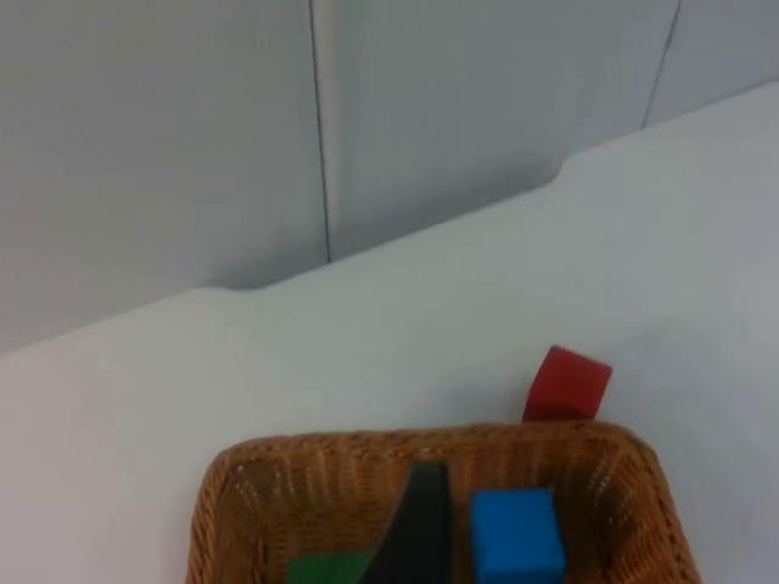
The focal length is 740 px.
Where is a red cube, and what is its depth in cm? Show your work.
Position in the image: (569, 385)
Edge pixels: (534, 380), (600, 405)
Size in the image = √((600 − 534)² + (405 − 380)²) = 71 px
Real size ≈ 4.9 cm
Depth = focal length × real size ÷ size in the image = 740 × 4.9 ÷ 71 = 51.1 cm
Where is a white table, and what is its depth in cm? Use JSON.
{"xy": [366, 353], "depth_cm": 62.6}
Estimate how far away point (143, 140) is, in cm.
55.1
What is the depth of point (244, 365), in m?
0.613
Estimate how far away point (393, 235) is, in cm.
76.5
